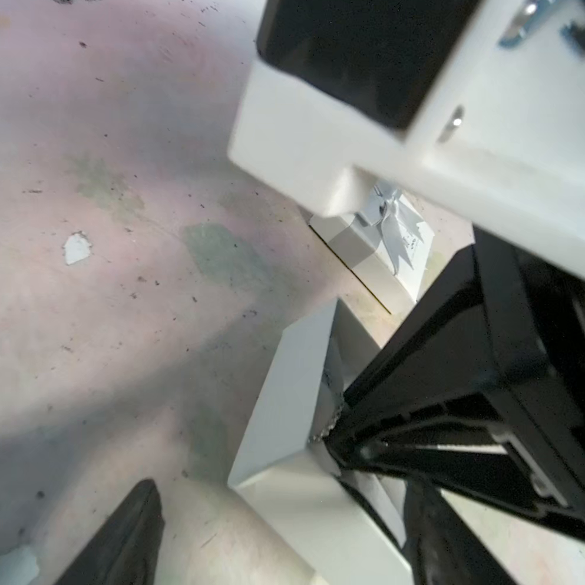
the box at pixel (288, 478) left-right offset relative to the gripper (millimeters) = 2 right
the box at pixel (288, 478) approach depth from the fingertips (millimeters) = 15
